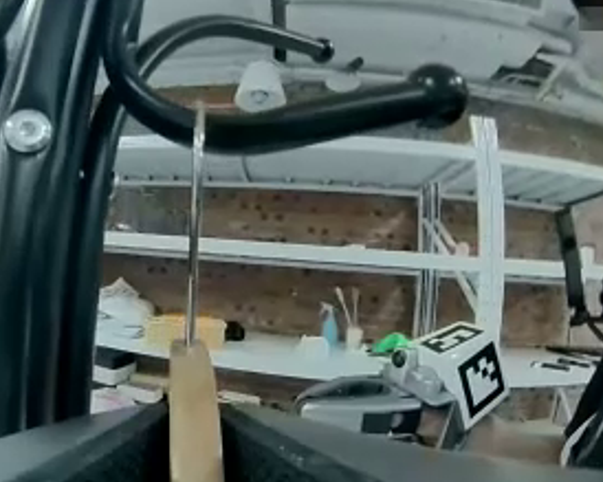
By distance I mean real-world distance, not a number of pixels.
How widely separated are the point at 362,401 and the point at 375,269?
5.369 feet

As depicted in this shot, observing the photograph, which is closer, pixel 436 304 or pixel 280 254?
pixel 280 254

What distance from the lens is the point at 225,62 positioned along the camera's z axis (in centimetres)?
194.2

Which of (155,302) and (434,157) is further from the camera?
(155,302)

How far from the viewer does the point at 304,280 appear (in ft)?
6.136

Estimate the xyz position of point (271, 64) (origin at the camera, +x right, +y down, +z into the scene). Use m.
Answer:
(-0.092, -0.767, 1.383)

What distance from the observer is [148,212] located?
182.8cm

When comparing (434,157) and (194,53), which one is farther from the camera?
(194,53)

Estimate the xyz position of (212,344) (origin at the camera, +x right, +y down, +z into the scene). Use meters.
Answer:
(-0.317, 0.392, 1.185)

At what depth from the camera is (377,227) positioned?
193.9 centimetres

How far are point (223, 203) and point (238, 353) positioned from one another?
37.28 inches

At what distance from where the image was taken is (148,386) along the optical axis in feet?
4.851

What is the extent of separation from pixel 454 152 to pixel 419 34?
29.37 inches

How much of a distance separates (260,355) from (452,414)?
3.373 feet

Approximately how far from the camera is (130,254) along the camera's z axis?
5.851ft

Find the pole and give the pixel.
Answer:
(47, 194)

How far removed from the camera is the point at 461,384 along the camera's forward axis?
299 mm

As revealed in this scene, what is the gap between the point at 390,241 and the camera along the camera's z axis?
193.8cm
